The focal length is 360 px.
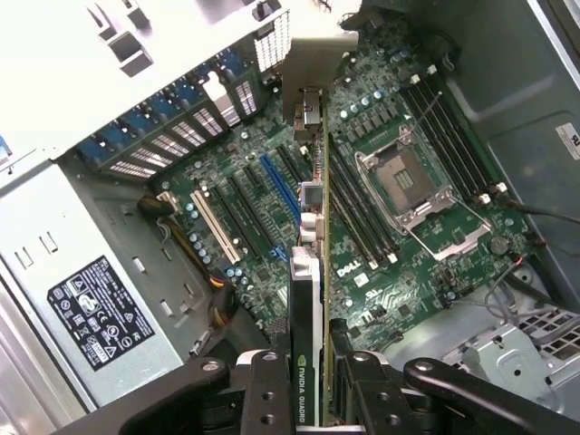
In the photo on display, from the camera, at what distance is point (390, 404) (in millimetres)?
80

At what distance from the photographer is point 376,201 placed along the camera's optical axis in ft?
1.252

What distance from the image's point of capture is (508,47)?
0.913 ft

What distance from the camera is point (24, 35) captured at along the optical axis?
39.9 centimetres

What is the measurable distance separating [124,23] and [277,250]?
0.304 metres

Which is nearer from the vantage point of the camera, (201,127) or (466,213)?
(201,127)

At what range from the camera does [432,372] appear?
9.6 centimetres

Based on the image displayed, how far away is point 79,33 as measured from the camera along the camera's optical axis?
1.307 feet

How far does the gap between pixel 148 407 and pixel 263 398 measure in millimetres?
26

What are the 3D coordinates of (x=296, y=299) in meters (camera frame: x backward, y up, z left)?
(-0.132, -0.029, -0.003)

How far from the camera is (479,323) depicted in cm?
40.0

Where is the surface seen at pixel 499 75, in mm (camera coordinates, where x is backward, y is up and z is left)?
(-307, 127, -183)

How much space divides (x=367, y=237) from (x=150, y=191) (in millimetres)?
237

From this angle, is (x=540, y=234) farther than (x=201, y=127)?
Yes

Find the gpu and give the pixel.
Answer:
(307, 272)

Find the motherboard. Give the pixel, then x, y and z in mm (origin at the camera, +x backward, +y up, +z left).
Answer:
(362, 272), at (-385, -54, -80)

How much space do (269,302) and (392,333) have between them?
13.7cm

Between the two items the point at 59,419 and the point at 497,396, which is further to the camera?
the point at 59,419

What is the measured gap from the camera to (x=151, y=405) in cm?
8.1
